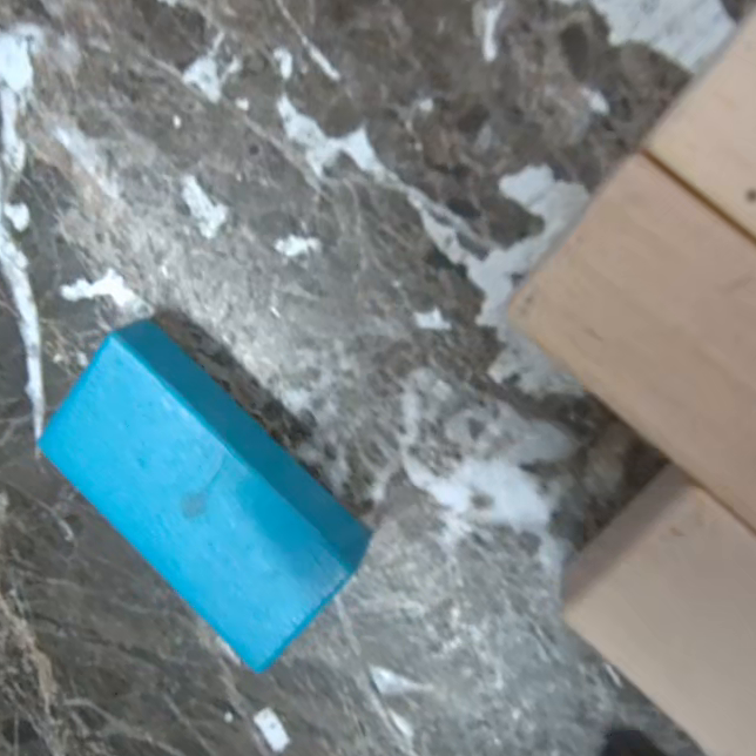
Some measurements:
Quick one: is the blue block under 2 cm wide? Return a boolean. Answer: false
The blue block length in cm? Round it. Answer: 6
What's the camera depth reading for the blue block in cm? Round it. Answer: 14
